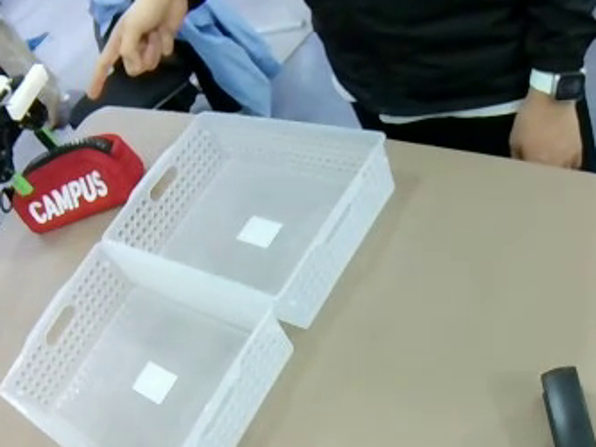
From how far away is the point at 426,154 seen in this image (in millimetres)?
718

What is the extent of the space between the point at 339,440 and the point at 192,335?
22.2 centimetres

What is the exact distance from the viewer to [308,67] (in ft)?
8.78

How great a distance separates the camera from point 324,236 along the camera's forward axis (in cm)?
60.6

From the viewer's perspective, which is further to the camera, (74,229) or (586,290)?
(74,229)

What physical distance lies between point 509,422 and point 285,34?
8.787ft

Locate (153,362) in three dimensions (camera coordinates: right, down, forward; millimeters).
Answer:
(-162, 148, 694)

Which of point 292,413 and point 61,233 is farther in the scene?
point 61,233

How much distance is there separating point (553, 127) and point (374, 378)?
34.6 centimetres

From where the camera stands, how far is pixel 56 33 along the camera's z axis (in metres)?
4.11

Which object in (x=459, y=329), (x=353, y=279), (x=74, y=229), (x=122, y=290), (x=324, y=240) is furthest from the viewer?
(x=74, y=229)

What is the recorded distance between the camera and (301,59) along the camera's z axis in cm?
273.6

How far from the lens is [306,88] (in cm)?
258.5

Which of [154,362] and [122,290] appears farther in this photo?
[122,290]

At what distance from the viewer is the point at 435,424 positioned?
0.51 m

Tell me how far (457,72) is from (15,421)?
690 millimetres

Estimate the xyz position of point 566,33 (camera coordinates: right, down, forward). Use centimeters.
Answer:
(27.8, -21.1, 63.3)

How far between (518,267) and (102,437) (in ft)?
1.54

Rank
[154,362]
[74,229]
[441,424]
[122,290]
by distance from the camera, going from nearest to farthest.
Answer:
[441,424] → [154,362] → [122,290] → [74,229]

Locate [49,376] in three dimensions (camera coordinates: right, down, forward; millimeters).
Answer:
(-297, 170, 714)

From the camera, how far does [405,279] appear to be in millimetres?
622

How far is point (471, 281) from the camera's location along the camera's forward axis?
58.7 centimetres

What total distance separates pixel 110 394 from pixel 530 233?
482 millimetres
